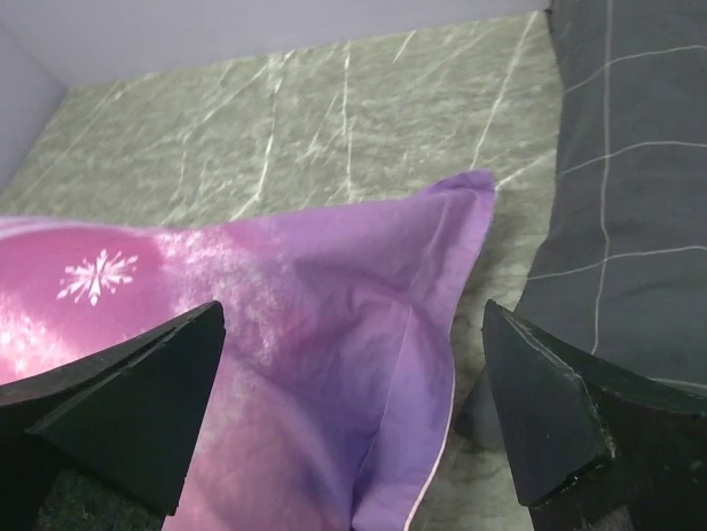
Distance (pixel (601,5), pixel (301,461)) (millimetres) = 443
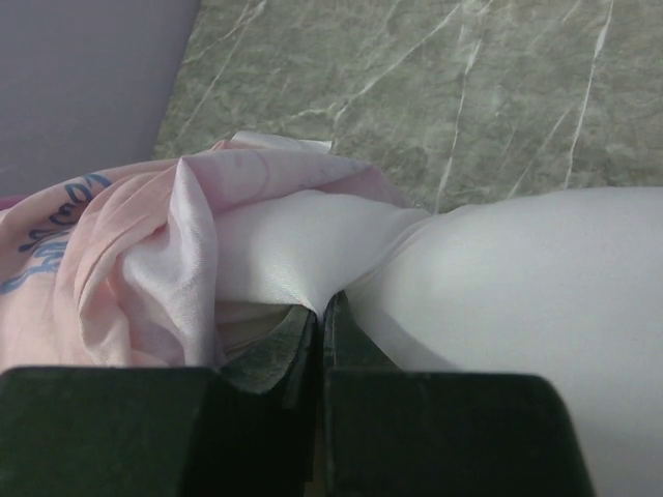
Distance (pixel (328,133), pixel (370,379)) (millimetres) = 438
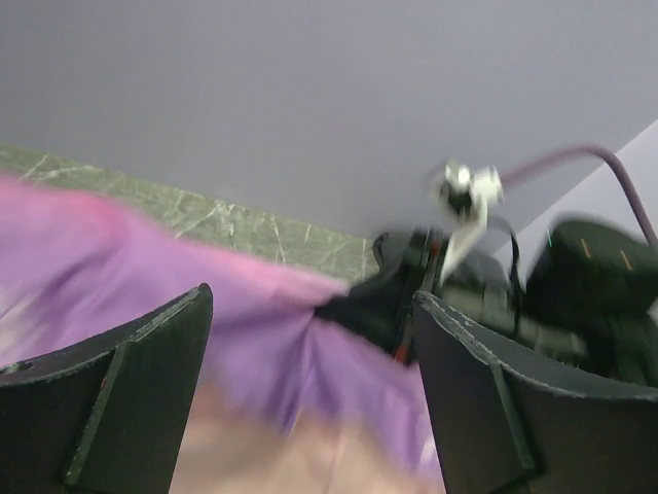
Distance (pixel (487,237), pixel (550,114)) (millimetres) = 360
